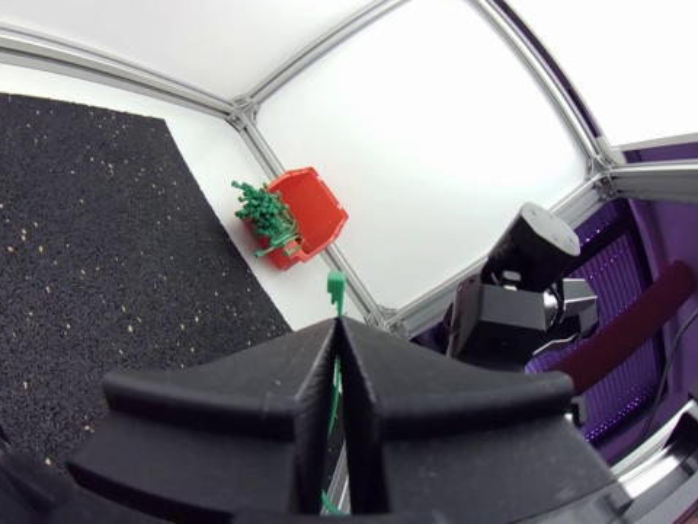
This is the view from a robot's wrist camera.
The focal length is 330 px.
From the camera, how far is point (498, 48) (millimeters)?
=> Around 675 millimeters
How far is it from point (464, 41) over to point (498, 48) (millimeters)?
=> Around 94 millimeters
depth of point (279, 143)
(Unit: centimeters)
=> Around 83.8 centimeters
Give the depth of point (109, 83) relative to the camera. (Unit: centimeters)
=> Around 37.9 centimeters
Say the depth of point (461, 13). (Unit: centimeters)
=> Around 66.7 centimeters
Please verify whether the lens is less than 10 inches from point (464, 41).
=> No
